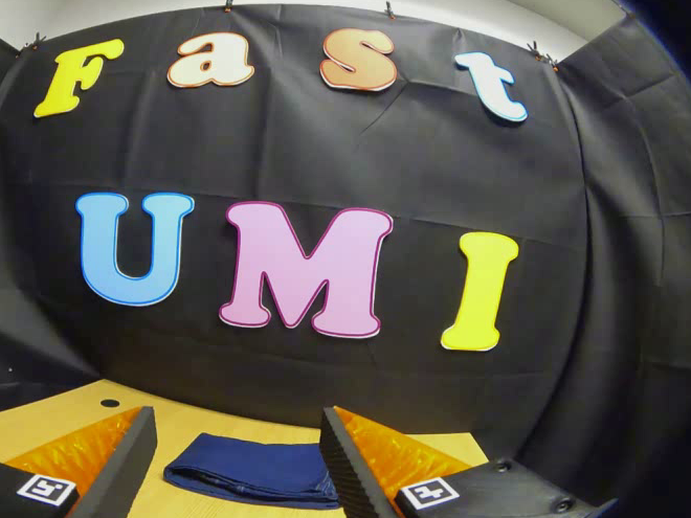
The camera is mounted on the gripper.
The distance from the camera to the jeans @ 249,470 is 0.46 m.
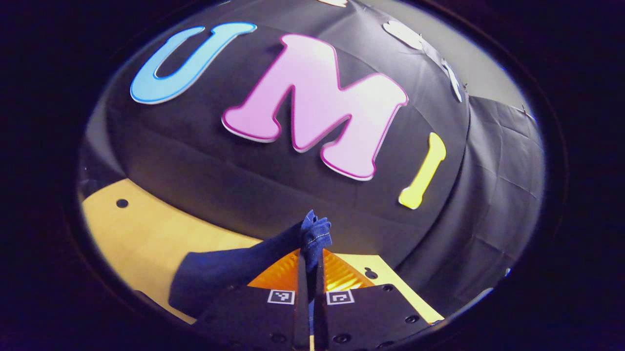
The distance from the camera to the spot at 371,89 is 0.29 m.
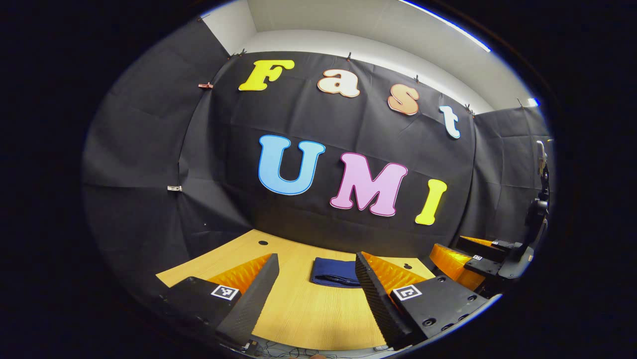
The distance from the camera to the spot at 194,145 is 0.68 m.
